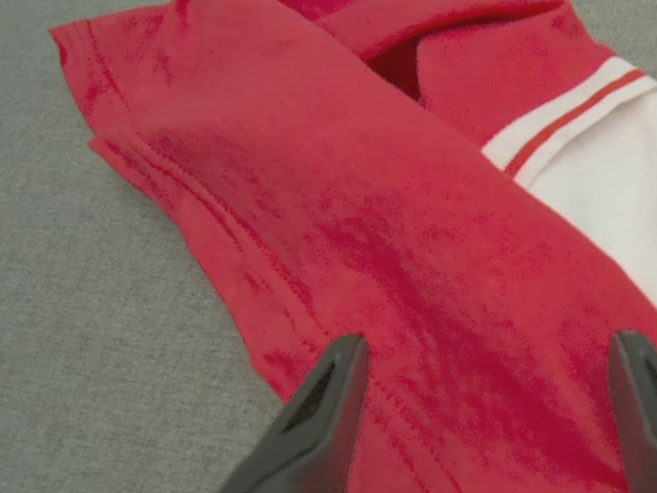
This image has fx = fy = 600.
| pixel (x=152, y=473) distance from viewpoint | 17.5cm |
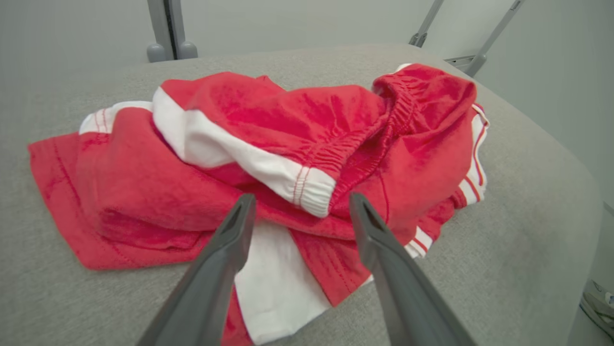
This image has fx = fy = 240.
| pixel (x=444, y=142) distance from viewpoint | 16.7cm |
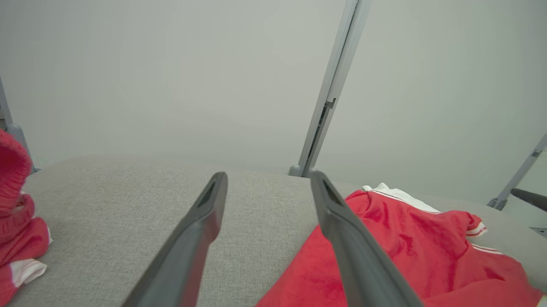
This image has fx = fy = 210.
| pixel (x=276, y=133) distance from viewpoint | 73.8cm |
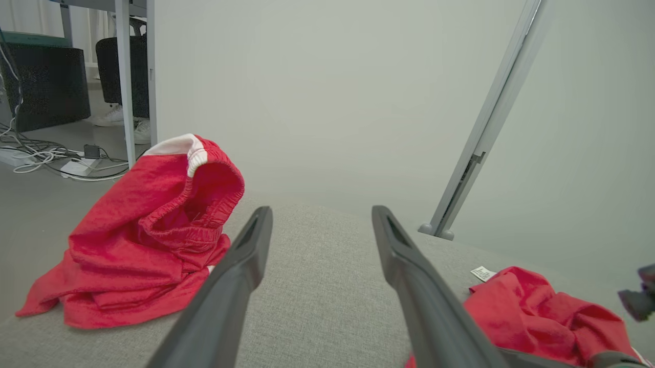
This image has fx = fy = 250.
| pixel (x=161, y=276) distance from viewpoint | 22.7cm |
